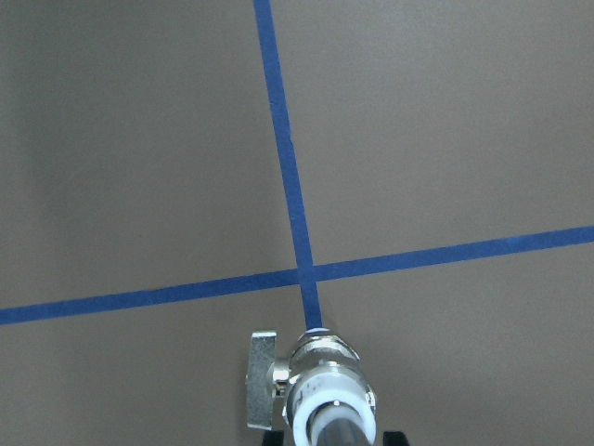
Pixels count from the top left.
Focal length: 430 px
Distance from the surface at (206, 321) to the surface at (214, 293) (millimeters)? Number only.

18

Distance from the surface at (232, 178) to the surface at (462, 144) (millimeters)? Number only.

141

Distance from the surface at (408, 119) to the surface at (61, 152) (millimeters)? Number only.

215

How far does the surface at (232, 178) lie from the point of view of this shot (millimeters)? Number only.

263

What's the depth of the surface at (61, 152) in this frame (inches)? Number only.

10.5

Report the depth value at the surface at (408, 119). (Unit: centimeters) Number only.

25.8

